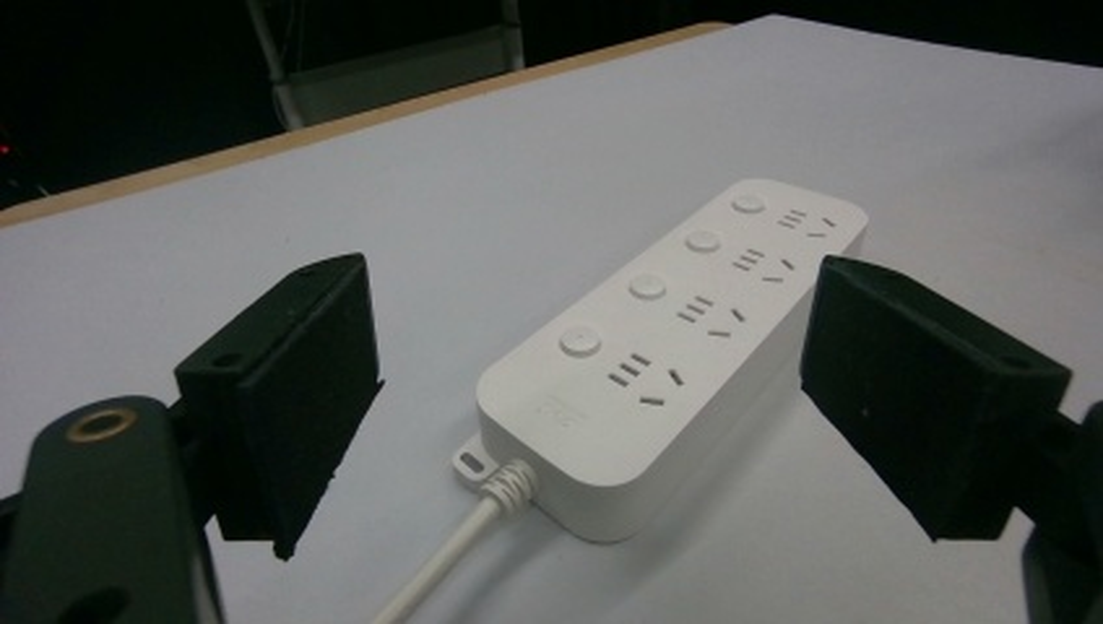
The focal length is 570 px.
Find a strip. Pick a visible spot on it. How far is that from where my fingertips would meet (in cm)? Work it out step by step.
Where the fingertips would meet: at (602, 344), depth ≈ 11.2 cm
Strip: at (677, 344), depth ≈ 20.2 cm
Ahead = object depth − fingertip depth = 20.2 − 11.2 = 9.0 cm
Right of the fingertips ≈ 3.5 cm
Down from the fingertips ≈ 0.5 cm
Straight-line distance = √(ahead² + right² + down²) = √(9.0² + 3.5² + 0.5²) = 9.7 cm
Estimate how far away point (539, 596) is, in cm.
16.4
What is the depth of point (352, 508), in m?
0.193
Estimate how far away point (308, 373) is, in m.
0.080
